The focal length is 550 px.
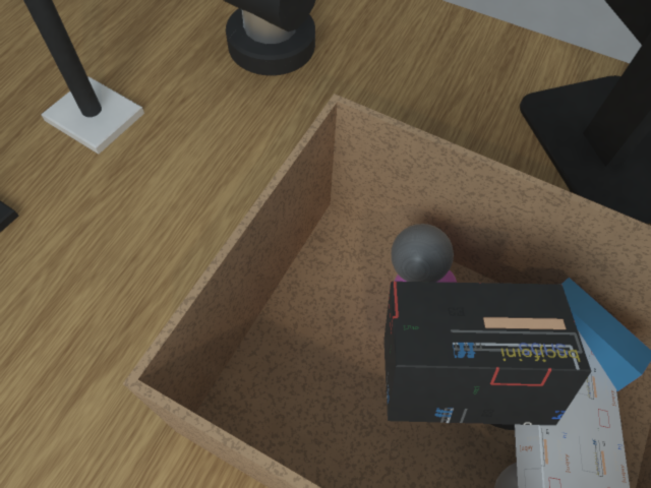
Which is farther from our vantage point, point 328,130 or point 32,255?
point 32,255

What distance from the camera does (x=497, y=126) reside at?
705mm

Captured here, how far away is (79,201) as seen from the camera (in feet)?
2.06

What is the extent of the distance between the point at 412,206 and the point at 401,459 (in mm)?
244

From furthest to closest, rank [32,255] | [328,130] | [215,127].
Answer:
[215,127] > [32,255] > [328,130]

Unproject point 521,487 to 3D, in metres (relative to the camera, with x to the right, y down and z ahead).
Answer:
(0.148, 0.184, 0.411)

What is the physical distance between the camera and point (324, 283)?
0.58 meters

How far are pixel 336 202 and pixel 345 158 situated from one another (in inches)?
3.38

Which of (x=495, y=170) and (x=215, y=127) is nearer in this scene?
(x=495, y=170)

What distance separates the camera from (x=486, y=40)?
78.4cm

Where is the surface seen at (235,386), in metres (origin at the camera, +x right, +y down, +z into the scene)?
(-0.087, 0.138, 0.528)

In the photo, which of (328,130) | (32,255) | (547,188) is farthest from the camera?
(32,255)

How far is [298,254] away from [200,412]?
0.19 meters

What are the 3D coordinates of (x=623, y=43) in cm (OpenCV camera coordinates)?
(104.1, -70.3, 190.8)

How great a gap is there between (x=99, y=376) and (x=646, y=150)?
684 mm

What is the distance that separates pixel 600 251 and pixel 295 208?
0.901 ft

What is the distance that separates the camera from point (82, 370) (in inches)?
21.01

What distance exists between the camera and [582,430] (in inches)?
16.85

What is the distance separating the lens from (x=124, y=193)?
2.086 feet

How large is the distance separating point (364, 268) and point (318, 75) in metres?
0.30

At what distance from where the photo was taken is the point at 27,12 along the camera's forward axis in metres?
0.78

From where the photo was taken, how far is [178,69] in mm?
736

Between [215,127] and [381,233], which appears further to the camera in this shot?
[215,127]
